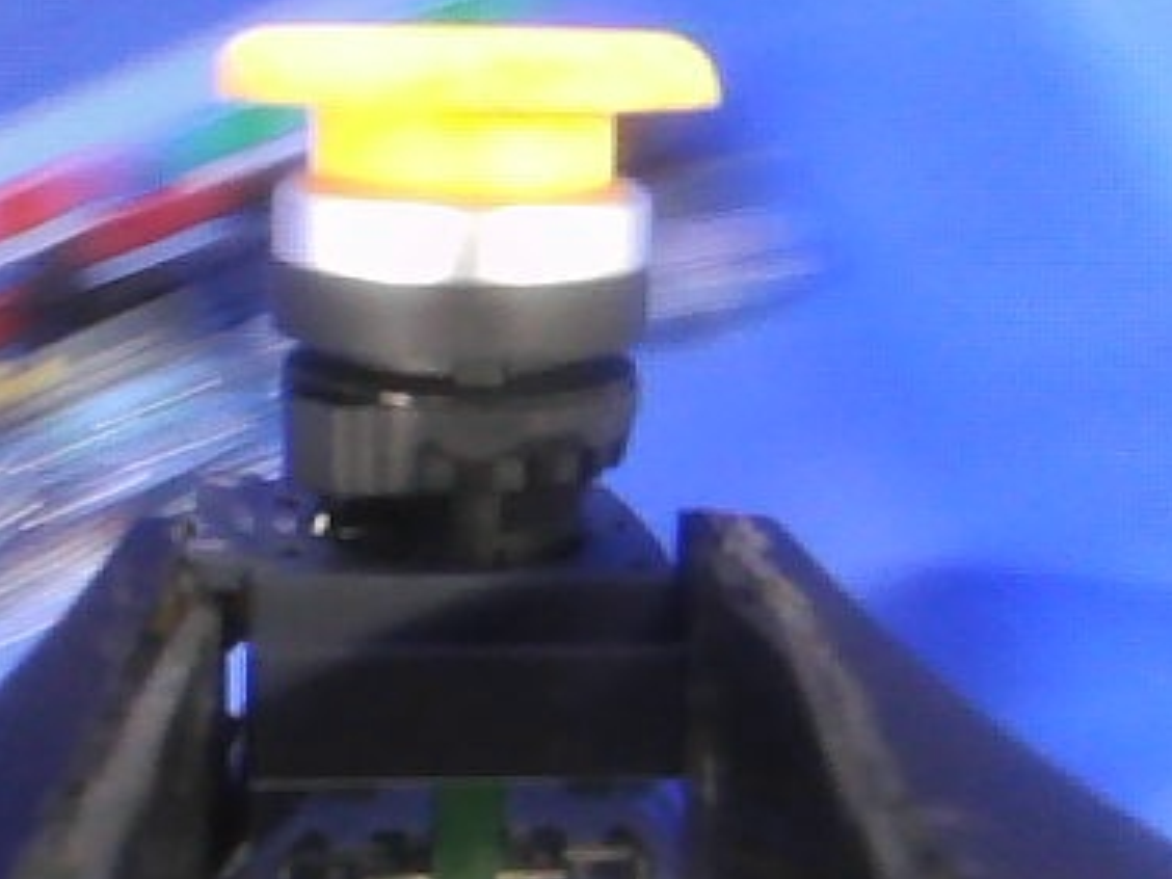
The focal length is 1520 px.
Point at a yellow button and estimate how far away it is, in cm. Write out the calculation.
Position in the image: (425, 110)
Endpoints: (465, 197), (470, 26)
Span in pixels = sqrt((470 - 465)^2 + (197 - 26)^2) = 171 px
Physical span: about 1.1 cm
Distance = focal length * physical span / span in pixels = 1520 * 1.1 / 171 = 9.8 cm
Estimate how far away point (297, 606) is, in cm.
10.1
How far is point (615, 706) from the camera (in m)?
0.105
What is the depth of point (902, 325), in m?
0.351
